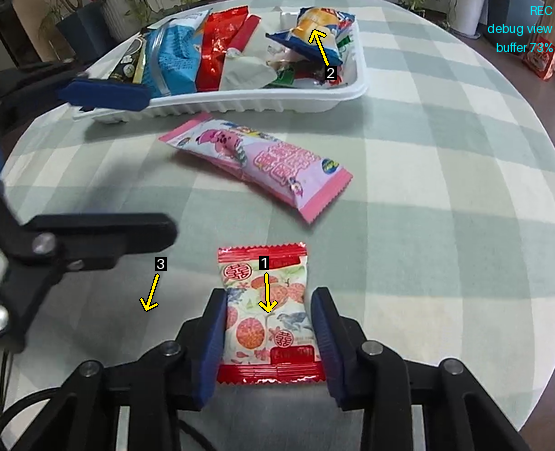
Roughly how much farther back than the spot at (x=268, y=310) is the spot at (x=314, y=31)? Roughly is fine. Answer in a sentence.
Compared with the spot at (x=268, y=310), the spot at (x=314, y=31) is farther from the lens by 6 cm.
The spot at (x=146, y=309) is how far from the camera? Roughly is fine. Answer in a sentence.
Seen from the camera, the spot at (x=146, y=309) lies at a depth of 14 cm.
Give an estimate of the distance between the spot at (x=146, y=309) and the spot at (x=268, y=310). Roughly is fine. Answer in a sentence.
The 3D distance between the spot at (x=146, y=309) and the spot at (x=268, y=310) comes to 7 cm.
